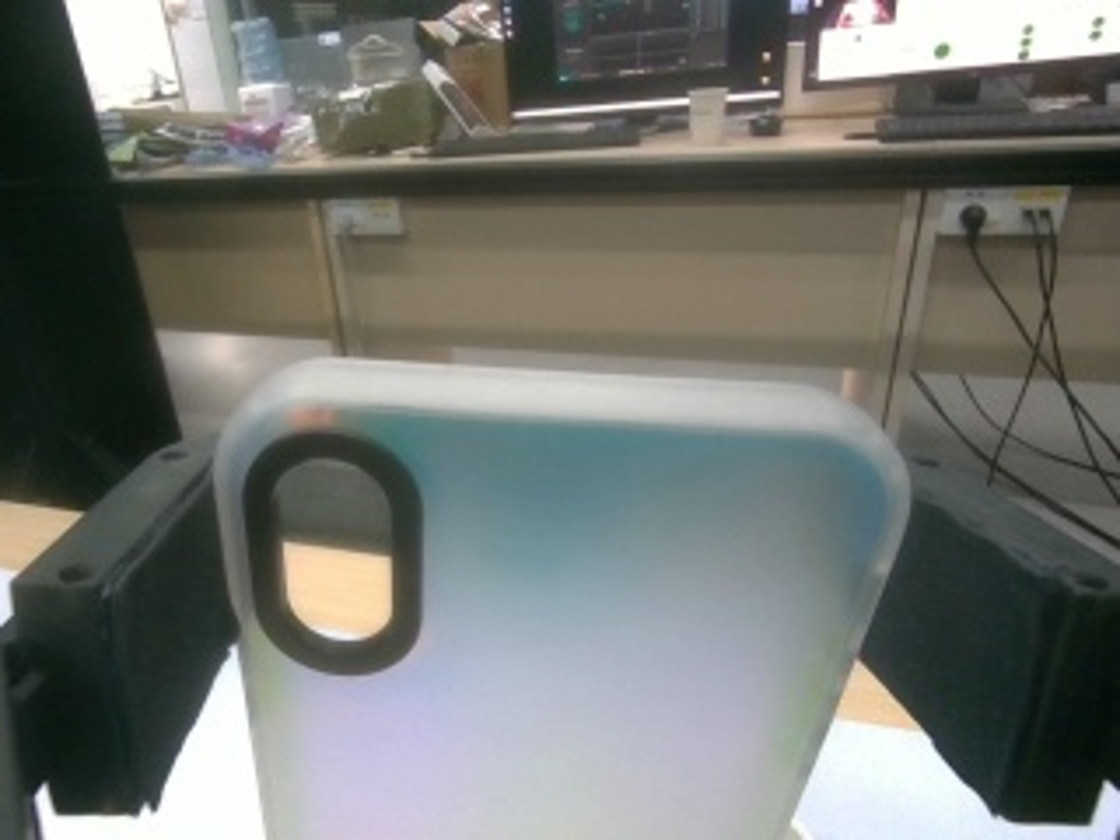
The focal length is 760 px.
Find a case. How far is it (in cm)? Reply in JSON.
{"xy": [649, 523], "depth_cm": 7.6}
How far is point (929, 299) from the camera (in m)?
1.405
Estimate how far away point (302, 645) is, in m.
0.084
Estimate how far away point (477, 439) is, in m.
0.073
